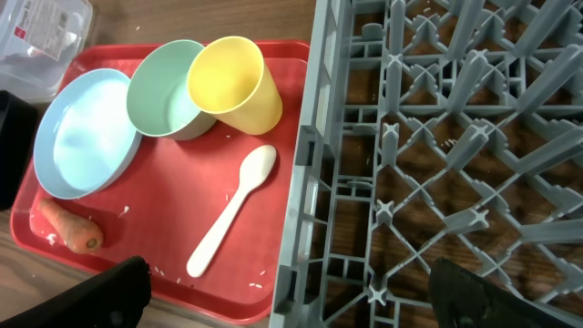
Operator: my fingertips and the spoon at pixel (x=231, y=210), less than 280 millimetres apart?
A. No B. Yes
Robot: B
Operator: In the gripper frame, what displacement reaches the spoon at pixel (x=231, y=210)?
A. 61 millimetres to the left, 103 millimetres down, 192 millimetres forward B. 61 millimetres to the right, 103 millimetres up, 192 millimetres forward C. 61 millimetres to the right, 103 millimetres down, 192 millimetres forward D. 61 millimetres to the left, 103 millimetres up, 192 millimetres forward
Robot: A
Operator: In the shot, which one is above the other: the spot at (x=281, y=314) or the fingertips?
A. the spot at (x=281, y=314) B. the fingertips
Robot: B
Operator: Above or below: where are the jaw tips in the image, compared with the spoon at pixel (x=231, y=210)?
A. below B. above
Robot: A
